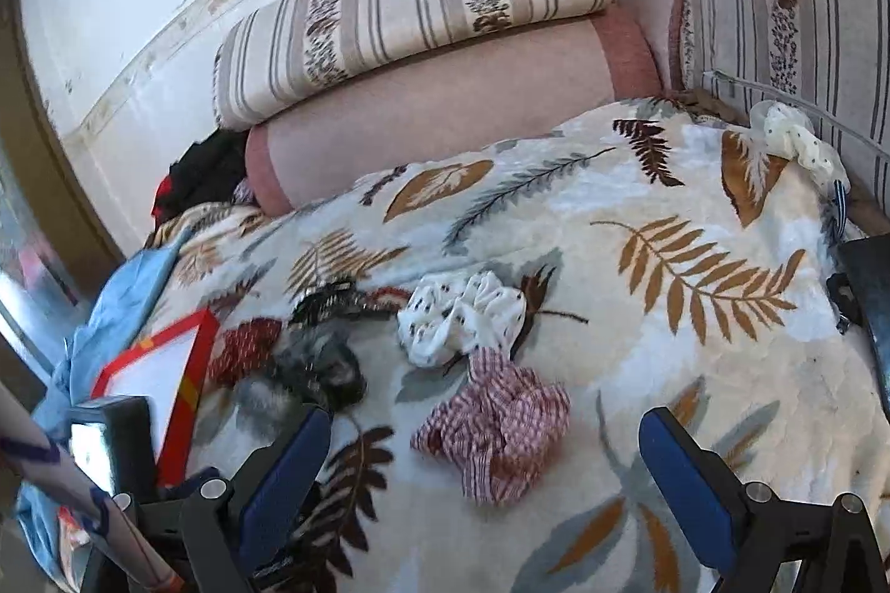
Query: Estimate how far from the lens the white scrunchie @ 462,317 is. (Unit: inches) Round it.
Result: about 10 in
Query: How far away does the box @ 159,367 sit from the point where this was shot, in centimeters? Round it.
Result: about 35 cm
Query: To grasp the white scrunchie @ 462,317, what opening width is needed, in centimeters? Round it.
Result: about 9 cm
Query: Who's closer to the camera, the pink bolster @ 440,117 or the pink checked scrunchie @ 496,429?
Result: the pink checked scrunchie
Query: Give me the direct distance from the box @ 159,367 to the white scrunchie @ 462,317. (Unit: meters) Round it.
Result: about 0.42 m
